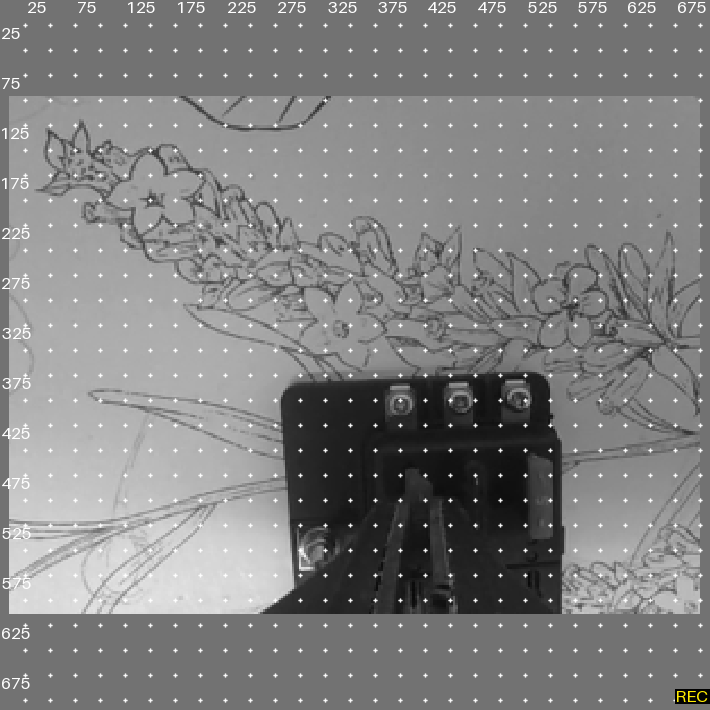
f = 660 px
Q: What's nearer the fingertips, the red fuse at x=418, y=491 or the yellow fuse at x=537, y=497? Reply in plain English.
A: Should be the red fuse.
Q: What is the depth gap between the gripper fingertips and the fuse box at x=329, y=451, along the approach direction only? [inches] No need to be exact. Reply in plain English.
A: 1 inch or so.
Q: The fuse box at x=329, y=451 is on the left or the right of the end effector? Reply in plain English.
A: Left, that's it.
